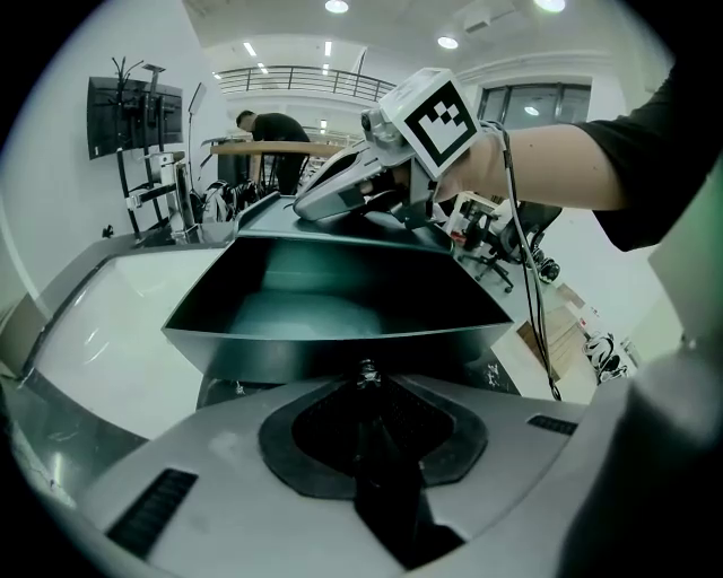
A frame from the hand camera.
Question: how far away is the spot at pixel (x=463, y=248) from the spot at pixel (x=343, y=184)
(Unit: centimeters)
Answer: ~249.8 centimeters.

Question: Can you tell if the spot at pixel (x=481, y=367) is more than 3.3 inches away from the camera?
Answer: Yes.

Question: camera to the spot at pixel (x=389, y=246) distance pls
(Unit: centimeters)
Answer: ~17.5 centimeters.

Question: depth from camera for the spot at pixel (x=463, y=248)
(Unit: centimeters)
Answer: ~216.0 centimeters.

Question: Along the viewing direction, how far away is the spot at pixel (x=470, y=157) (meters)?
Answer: ~0.126 meters.

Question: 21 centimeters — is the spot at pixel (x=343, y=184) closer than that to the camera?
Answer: Yes.

